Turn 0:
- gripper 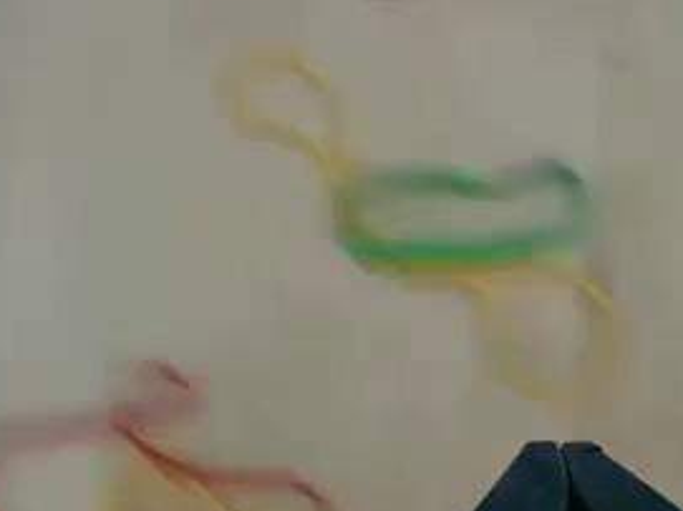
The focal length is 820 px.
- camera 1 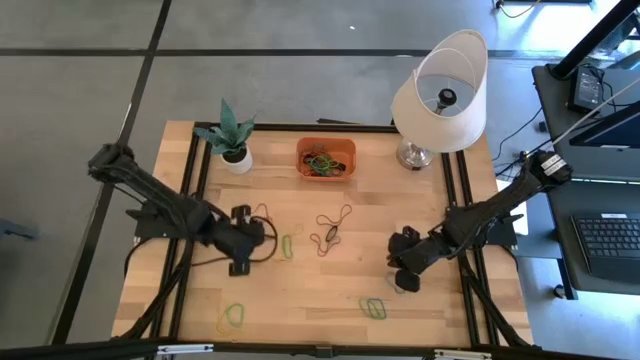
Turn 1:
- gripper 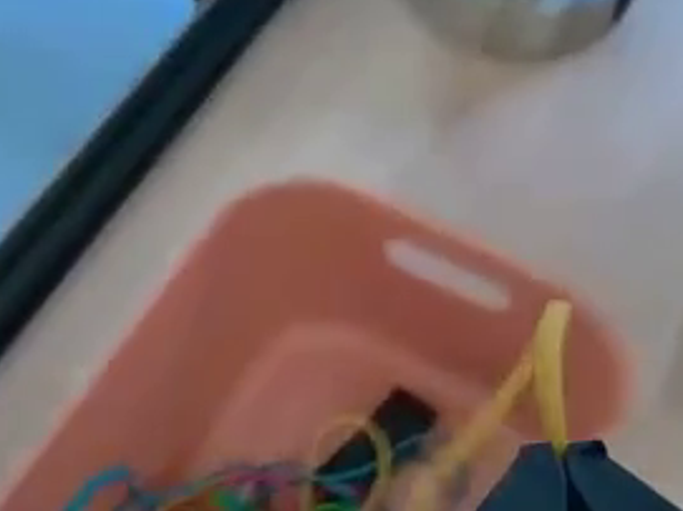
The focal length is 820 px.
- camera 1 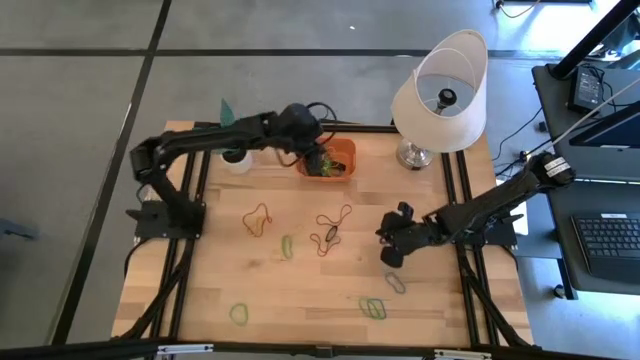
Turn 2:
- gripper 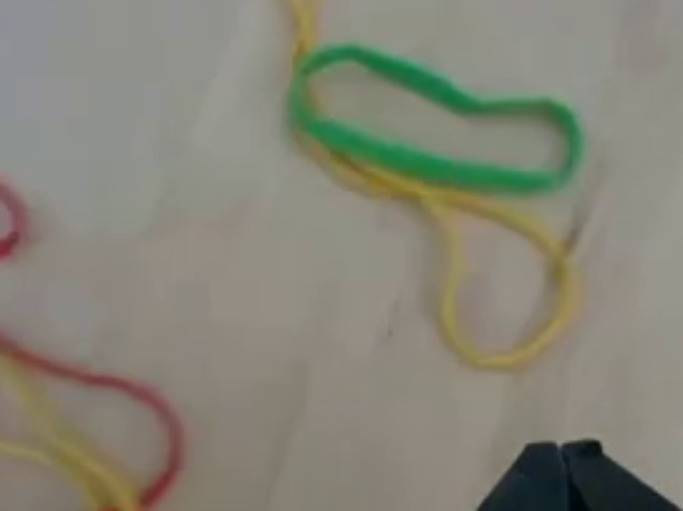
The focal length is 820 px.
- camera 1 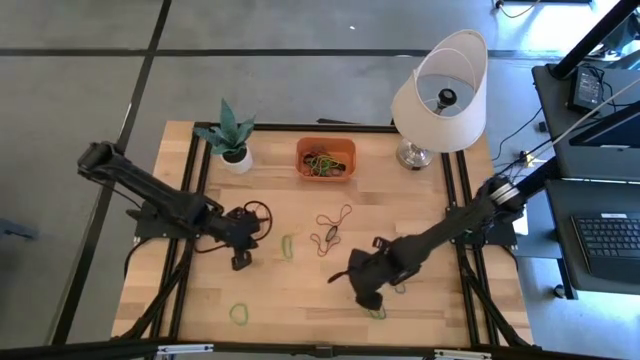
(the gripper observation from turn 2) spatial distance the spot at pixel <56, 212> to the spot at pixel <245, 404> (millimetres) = 59
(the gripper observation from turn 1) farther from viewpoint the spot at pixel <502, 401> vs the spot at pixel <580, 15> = spot at pixel <580, 15>
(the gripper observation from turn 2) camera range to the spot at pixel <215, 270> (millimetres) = 194
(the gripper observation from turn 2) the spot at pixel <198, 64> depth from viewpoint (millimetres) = 204
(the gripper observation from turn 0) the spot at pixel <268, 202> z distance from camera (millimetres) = 262
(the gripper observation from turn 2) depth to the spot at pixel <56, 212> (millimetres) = 193
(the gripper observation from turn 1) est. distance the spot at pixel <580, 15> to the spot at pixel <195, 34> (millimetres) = 183
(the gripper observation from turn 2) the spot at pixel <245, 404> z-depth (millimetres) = 189
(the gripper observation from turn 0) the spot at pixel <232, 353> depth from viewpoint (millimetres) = 254
